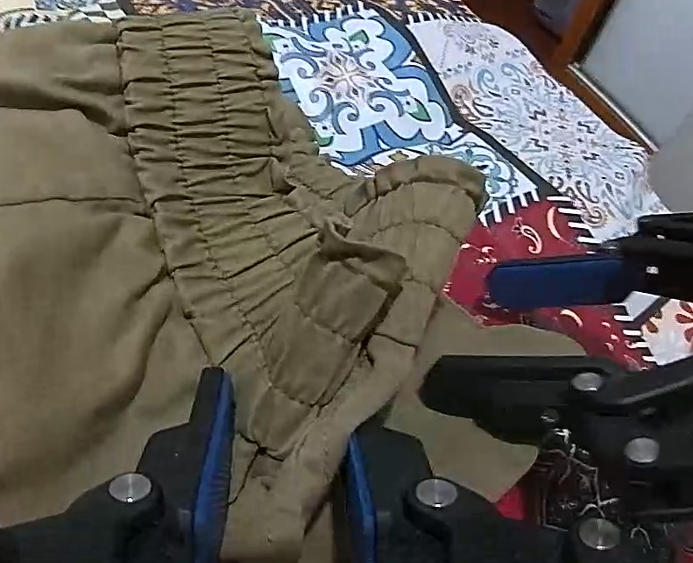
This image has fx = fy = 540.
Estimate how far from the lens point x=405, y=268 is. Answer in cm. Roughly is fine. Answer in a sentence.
The camera sees point x=405, y=268 at a depth of 13 cm.
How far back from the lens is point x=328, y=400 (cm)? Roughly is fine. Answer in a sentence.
The estimated depth of point x=328, y=400 from the camera is 11 cm.
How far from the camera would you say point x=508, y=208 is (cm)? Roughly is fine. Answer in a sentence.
Point x=508, y=208 sits 30 cm from the camera.
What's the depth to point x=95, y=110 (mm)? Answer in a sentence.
The distance between the lens and point x=95, y=110 is 138 mm.
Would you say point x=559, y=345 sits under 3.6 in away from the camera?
No.
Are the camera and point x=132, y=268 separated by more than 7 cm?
Yes.
